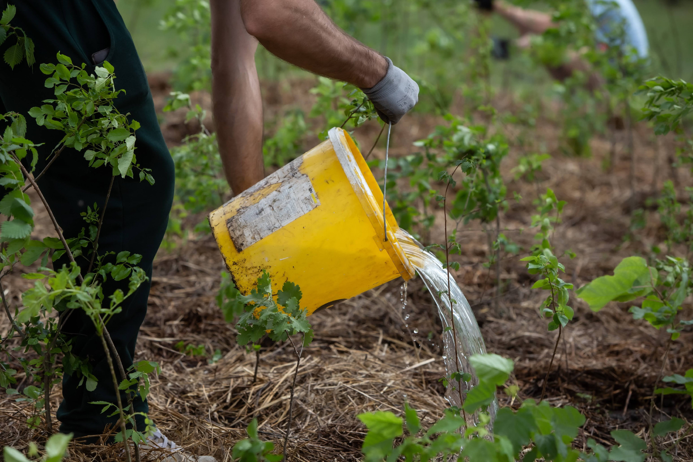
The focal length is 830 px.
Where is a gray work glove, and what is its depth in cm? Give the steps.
Pixel: (393, 94)
Edge pixels: (386, 123), (399, 68)
Span in pixels = √((399 - 386)² + (123 - 68)²) = 57 px
Real span ≈ 9.0 cm
Distance from the camera = focal length · real span / span in pixels = 830 · 9.0 / 57 = 131.1 cm
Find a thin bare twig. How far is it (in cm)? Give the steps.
Pixel: (449, 294)
Edge pixels: (455, 167), (465, 421)
Span in pixels = √((465 - 455)² + (421 - 167)²) = 254 px
Real span ≈ 40.2 cm
Distance from the camera = focal length · real span / span in pixels = 830 · 40.2 / 254 = 131.4 cm
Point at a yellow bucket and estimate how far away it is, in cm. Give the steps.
Pixel: (313, 228)
Edge pixels: (213, 232), (396, 224)
Span in pixels = √((396 - 213)² + (232 - 224)²) = 183 px
Real span ≈ 29.0 cm
Distance from the camera = focal length · real span / span in pixels = 830 · 29.0 / 183 = 131.5 cm
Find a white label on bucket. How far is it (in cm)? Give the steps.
Pixel: (273, 207)
Edge pixels: (233, 241), (308, 177)
Span in pixels = √((308 - 233)² + (241 - 177)²) = 99 px
Real span ≈ 15.7 cm
Distance from the camera = focal length · real span / span in pixels = 830 · 15.7 / 99 = 131.6 cm
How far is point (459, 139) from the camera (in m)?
1.594
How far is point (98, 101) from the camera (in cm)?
113.6
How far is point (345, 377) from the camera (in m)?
1.558
